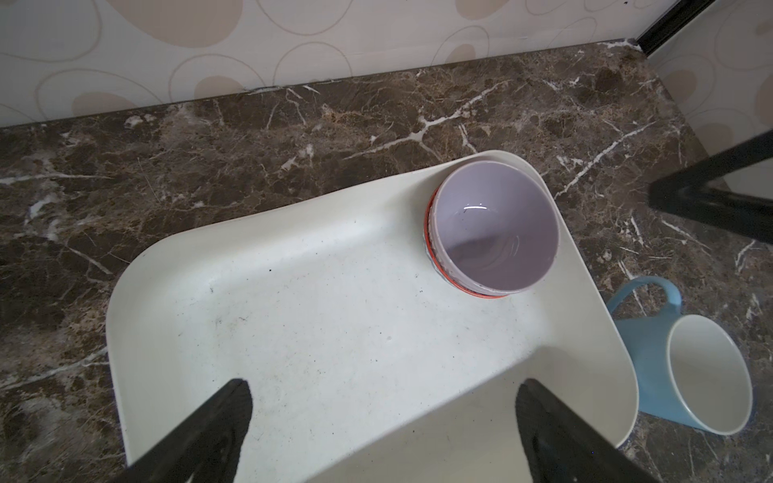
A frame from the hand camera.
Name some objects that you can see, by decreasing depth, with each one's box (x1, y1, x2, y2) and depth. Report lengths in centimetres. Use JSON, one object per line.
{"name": "purple bowl", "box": [428, 160, 559, 296], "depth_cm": 28.2}
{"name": "white tray", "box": [106, 151, 638, 482], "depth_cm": 25.8}

